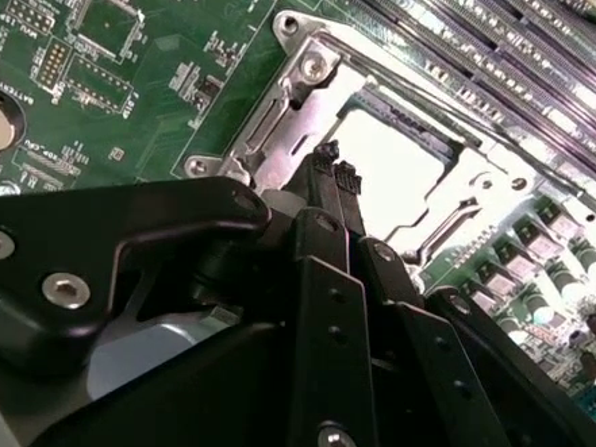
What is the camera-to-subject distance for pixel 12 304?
0.07 meters

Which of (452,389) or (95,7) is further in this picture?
(95,7)

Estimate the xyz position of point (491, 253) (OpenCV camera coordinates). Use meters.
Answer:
(0.072, 0.011, 0.201)

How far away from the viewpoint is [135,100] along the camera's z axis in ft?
0.56

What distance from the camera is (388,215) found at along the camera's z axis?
18.4cm

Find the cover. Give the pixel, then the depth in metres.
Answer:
[288,96], 0.163 metres

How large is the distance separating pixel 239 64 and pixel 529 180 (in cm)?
10.4

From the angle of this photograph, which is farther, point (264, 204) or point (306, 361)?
point (264, 204)

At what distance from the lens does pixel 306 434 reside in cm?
6.4

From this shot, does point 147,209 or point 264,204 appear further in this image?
point 264,204

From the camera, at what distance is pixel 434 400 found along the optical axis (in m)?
0.08

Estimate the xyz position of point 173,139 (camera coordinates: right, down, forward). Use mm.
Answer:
(-41, -28, 177)

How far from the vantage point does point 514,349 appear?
111mm

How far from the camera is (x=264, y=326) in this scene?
89 millimetres

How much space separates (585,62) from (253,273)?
0.402 ft

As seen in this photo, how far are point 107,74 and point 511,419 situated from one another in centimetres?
14.5

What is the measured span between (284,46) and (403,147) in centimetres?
4.9

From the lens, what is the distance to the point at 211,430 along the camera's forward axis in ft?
0.22
